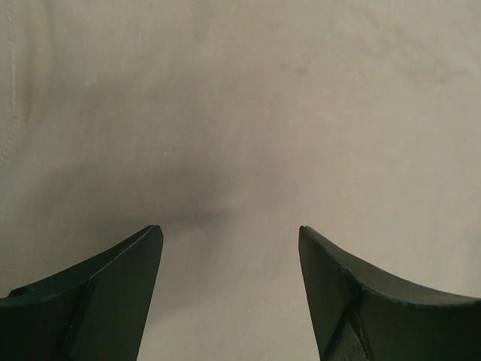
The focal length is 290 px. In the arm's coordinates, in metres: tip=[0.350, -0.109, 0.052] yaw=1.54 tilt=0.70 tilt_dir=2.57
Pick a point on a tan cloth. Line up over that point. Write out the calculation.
Tan cloth: pixel (231, 123)
Spot straight below the gripper: (204, 205)
Gap right in the picture ≈ 0.017 m
Gap up in the picture ≈ 0.051 m
Picture right, in the arm's axes = (cos(yaw), sin(yaw)) = (cos(1.54), sin(1.54)) = (0.031, 1.000)
Picture up, in the arm's axes = (-sin(yaw), cos(yaw)) = (-1.000, 0.031)
Move = gap right × picture right + gap up × picture up = 0.017 × (0.031, 1.000) + 0.051 × (-1.000, 0.031) = (-0.050, 0.019) m
Goal = tip + move = (0.350, -0.109) + (-0.050, 0.019) = (0.300, -0.090) m
Distance to move = √((-0.050)² + 0.019²) = 0.053 m
Lined up before the move (within 0.02 m)? 0.053 ≥ 0.02, so no
